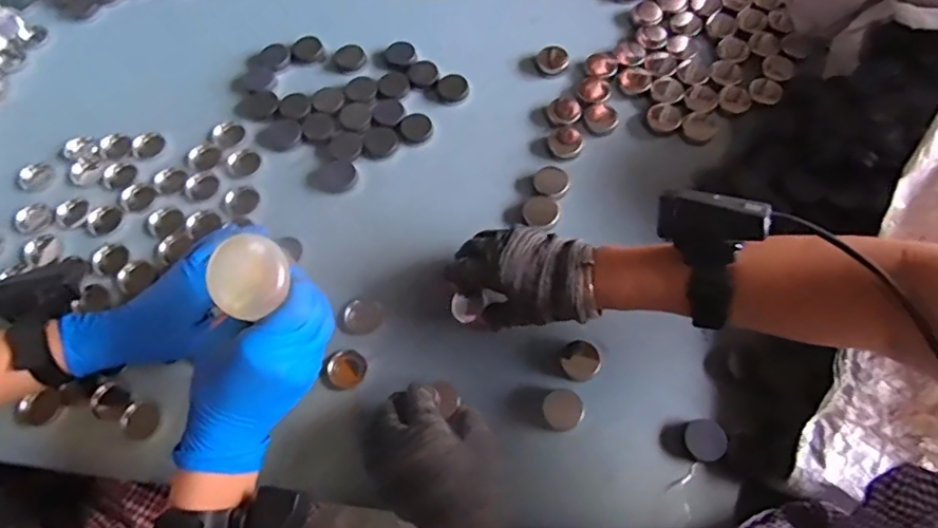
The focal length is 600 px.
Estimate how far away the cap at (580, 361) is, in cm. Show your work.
Opposite edges: (559, 361), (601, 361)
True span: about 3.7 cm
Span in pixels = 601 - 559 = 42 px
Distance = focal length * true span / span in pixels = 600 * 3.7 / 42 = 52.9 cm
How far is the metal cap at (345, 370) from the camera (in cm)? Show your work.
Opposite edges: (322, 370), (367, 370)
True span: about 3.9 cm
Span in pixels = 367 - 322 = 45 px
Distance = focal length * true span / span in pixels = 600 * 3.9 / 45 = 52.0 cm
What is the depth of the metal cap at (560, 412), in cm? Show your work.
Opposite edges: (542, 410), (585, 410)
True span: about 3.7 cm
Span in pixels = 585 - 542 = 43 px
Distance = focal length * true span / span in pixels = 600 * 3.7 / 43 = 51.6 cm
